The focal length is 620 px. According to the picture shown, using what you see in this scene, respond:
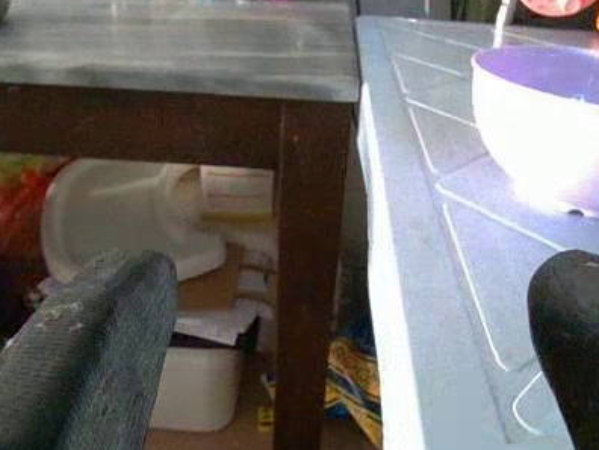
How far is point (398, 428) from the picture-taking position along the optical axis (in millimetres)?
183

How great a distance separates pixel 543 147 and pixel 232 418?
93.1 centimetres

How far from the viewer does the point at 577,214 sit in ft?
1.00

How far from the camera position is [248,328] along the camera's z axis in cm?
98.9

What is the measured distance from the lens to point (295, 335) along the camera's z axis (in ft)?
2.26

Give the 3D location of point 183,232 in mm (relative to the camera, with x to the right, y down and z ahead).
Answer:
(-202, 14, 1086)

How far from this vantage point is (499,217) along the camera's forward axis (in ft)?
0.99

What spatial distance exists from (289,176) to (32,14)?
0.36 m

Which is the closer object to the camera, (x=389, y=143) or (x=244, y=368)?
(x=389, y=143)

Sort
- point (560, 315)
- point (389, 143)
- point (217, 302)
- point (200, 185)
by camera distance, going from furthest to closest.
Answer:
point (200, 185) > point (217, 302) > point (389, 143) > point (560, 315)

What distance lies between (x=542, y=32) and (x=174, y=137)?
19.12 inches

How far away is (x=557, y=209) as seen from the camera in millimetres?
304

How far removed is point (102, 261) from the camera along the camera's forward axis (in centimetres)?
8.9

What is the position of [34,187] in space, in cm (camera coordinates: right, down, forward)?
(-50.3, -7.1, 118.4)

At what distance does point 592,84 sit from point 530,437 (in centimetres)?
25.6

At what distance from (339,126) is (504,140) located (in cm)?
26.7

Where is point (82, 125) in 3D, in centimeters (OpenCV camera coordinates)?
(-19.9, -9.1, 57.2)

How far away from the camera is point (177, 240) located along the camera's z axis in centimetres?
106.5

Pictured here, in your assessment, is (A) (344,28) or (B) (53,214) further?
(B) (53,214)

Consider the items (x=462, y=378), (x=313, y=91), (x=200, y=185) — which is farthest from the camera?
(x=200, y=185)

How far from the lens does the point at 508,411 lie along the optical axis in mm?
184

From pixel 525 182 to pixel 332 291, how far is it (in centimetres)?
36.7

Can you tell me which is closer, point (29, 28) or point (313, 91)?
point (313, 91)
